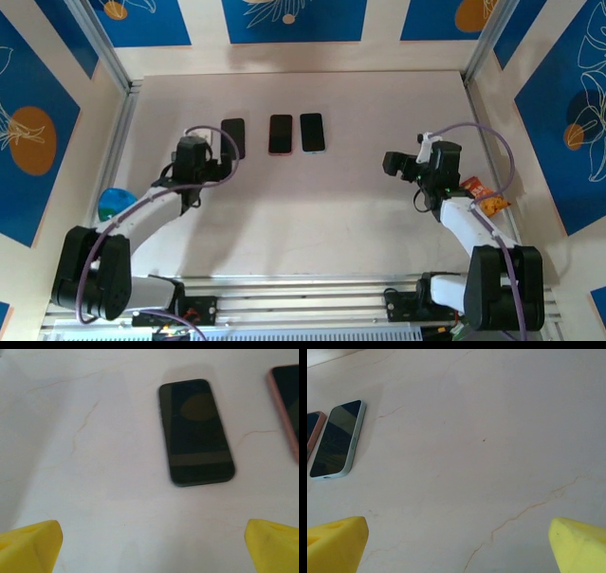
Tell me how far into the scene the light blue case @ [337, 439] sits, measured from the camera.
A) 81 cm
B) 19 cm
C) 50 cm
D) 30 cm
D
What's the 3D distance the spot at [356, 453] to the light blue case @ [337, 439]?
A) 9 cm
B) 3 cm
C) 5 cm
C
How far from the spot at [321, 462] is the spot at [347, 488]?
A) 11 cm
B) 5 cm
C) 4 cm
D) 7 cm
D
